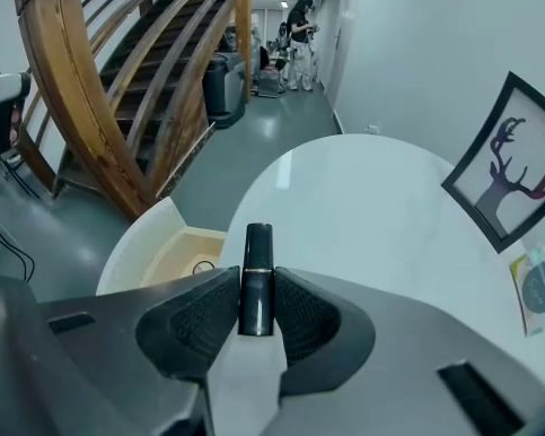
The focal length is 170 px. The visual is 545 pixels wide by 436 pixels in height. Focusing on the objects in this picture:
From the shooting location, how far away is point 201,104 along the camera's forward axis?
114.2 cm

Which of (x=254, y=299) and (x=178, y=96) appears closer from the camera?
(x=254, y=299)

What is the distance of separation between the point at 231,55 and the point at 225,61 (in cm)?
18.5

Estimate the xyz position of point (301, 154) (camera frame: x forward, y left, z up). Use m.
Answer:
(0.228, -0.043, 0.089)

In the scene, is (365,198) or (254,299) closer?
(254,299)

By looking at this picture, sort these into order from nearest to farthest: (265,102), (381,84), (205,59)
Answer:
(381,84)
(205,59)
(265,102)

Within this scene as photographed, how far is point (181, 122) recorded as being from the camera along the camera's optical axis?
3.193 feet

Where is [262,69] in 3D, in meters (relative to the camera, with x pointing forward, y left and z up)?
(1.911, 0.117, 2.154)

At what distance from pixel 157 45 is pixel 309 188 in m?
1.904

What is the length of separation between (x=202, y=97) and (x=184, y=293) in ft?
5.135

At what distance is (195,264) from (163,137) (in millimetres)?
918

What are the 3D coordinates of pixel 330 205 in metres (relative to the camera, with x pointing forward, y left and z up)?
(0.187, -0.064, 0.013)

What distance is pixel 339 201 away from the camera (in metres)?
0.190

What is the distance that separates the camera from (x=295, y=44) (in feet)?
5.924

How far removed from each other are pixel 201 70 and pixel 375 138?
1426 millimetres

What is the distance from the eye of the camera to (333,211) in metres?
0.183

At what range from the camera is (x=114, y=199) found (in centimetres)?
54.3

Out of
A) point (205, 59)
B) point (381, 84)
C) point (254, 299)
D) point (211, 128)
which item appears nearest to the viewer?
point (254, 299)

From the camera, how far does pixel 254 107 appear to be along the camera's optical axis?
1.929m

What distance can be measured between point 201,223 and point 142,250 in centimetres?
82.0

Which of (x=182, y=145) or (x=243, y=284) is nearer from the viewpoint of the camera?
(x=243, y=284)

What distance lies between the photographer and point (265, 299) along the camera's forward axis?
0.361 feet

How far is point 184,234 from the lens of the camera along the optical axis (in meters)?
0.292
